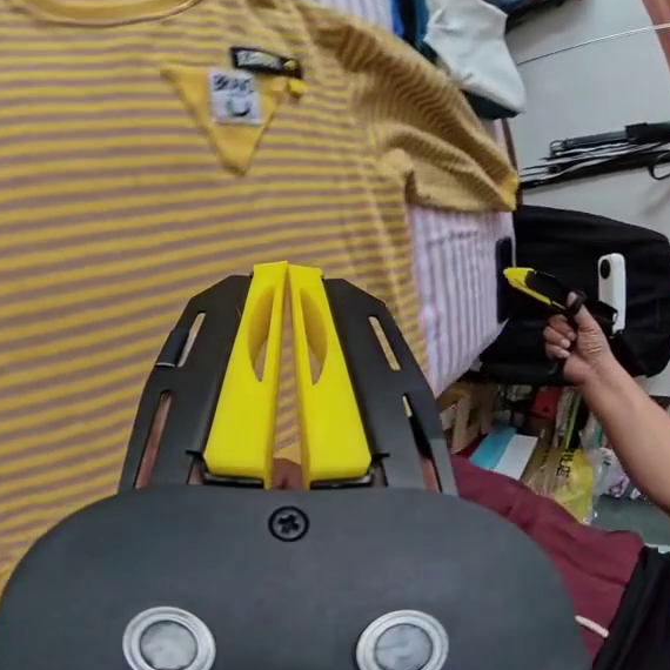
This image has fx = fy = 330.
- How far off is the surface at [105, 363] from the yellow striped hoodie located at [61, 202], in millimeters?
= 103
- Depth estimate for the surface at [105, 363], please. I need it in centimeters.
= 17.3
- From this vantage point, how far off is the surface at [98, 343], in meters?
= 0.168
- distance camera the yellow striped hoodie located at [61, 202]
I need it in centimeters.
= 13.7
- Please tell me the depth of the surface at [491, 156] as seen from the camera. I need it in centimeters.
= 41.7
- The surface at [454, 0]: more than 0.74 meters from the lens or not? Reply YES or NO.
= NO
